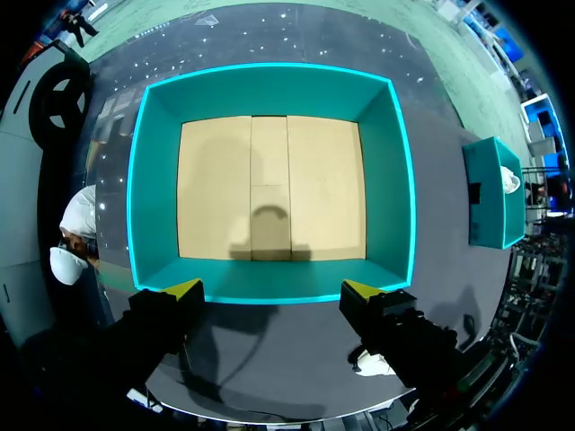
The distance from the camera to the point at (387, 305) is 63 mm.
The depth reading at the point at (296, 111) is 309 mm.
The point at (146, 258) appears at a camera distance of 218 mm.
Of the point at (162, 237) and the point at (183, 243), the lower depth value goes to the point at (162, 237).
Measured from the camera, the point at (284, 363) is 336 mm away.
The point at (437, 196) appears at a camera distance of 343 mm.
